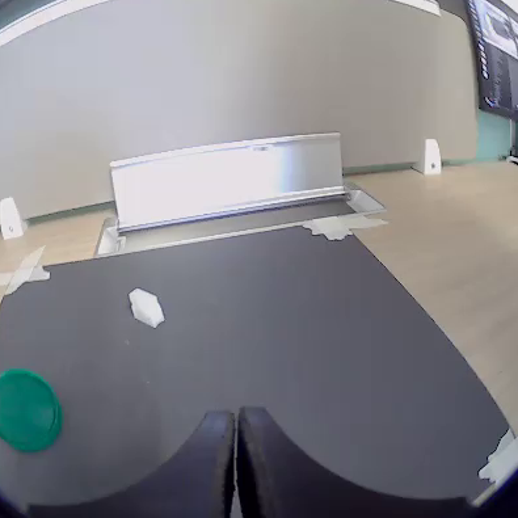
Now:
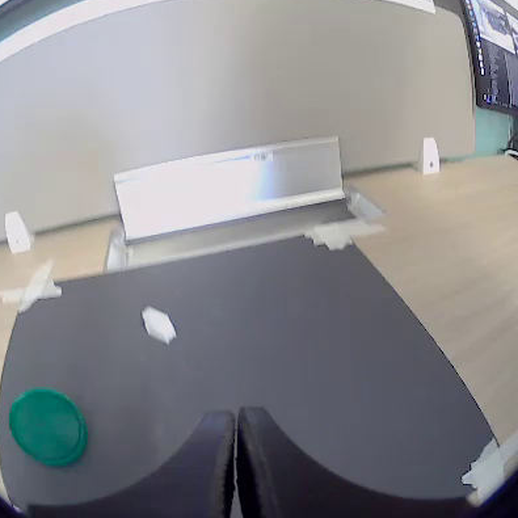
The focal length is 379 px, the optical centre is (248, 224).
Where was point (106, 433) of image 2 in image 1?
[83, 419]
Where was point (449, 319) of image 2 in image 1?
[455, 310]
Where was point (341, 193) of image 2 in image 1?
[342, 190]
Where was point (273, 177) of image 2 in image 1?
[272, 170]
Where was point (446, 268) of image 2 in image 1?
[450, 261]
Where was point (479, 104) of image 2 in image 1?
[481, 107]
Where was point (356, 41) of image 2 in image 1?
[359, 38]
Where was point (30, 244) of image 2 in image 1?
[23, 231]
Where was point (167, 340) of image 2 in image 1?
[154, 323]
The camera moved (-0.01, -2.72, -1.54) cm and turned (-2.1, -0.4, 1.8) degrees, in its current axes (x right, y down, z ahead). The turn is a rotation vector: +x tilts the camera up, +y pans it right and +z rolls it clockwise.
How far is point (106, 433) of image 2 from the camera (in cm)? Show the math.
Same point in image 1: (83, 419)
Lens distortion: too large to triangulate
Estimated depth ≈ 20.1 cm
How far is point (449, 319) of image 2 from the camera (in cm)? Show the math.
Same point in image 1: (455, 310)
Lens distortion: too large to triangulate
Estimated depth ≈ 27.2 cm
